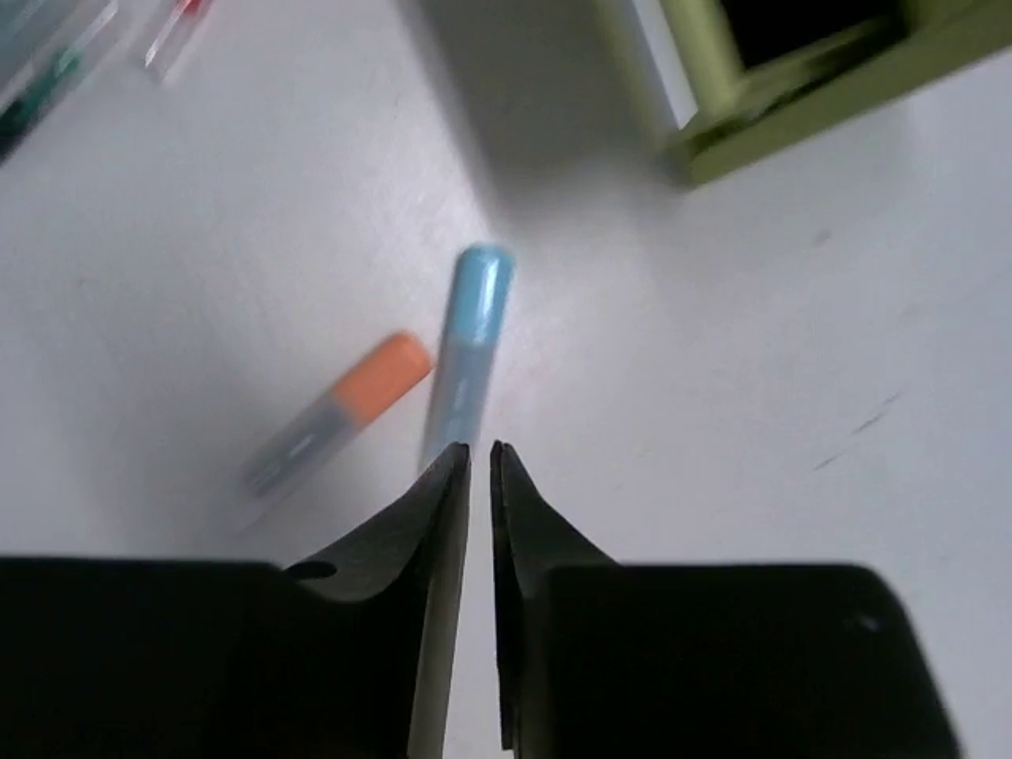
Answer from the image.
light blue pen in view: yes
